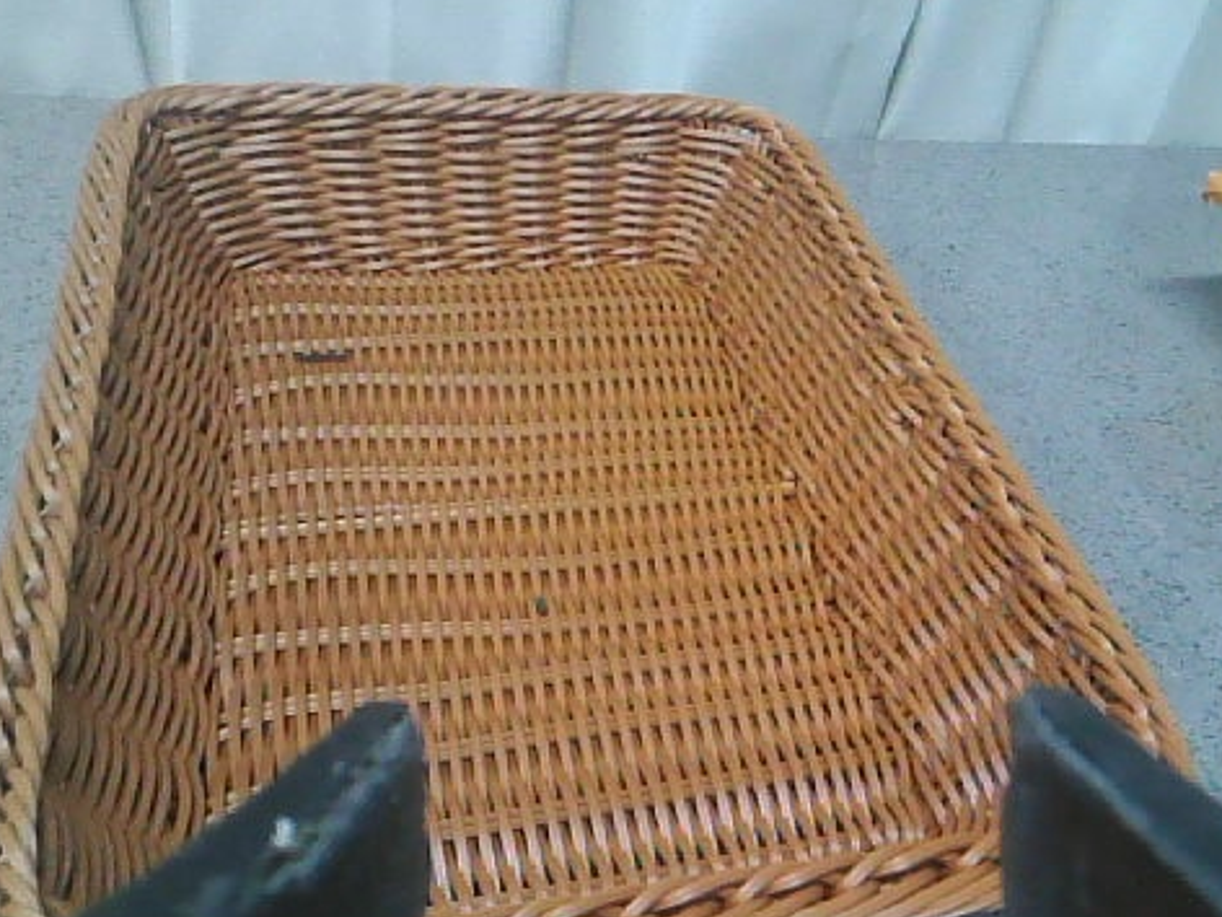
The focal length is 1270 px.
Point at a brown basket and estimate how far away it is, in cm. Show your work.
Location: (120, 615)
Opposite edges: (7, 533), (1086, 572)
Span in the image = sqrt((1086 - 7)^2 + (572 - 533)^2) = 1080 px
Real span: about 24.3 cm
Depth = focal length * real span / span in the image = 1270 * 24.3 / 1080 = 28.6 cm
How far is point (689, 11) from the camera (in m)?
0.587
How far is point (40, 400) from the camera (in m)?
0.302
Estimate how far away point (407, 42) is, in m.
0.568
